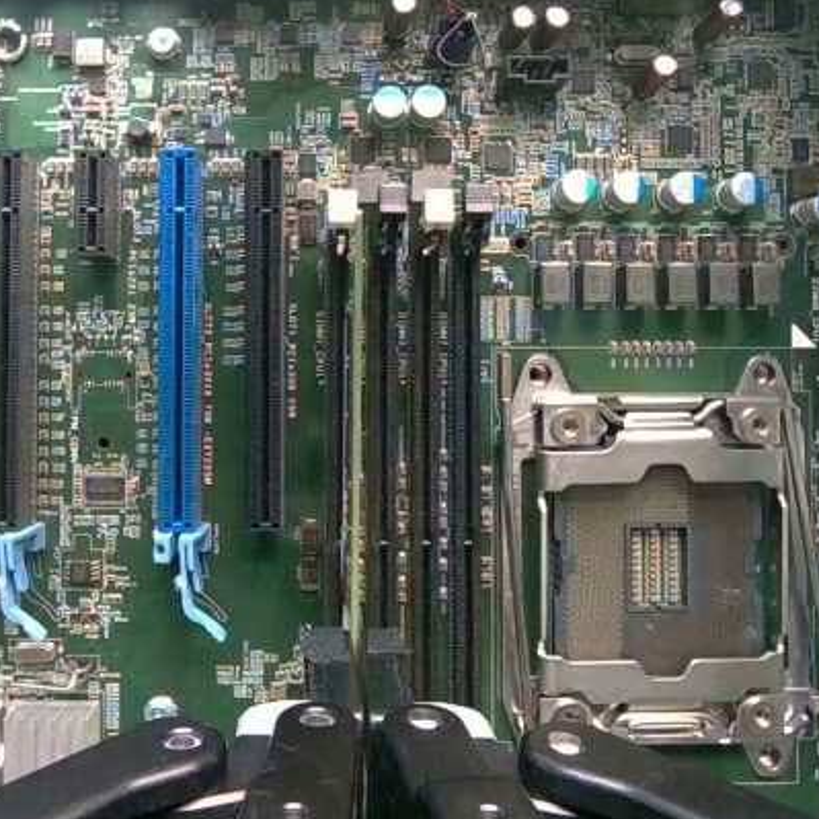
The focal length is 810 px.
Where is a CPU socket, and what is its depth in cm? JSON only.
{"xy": [659, 577], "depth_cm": 19.6}
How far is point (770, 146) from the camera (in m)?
0.202
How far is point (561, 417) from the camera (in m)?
0.195
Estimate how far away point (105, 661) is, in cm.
19.6
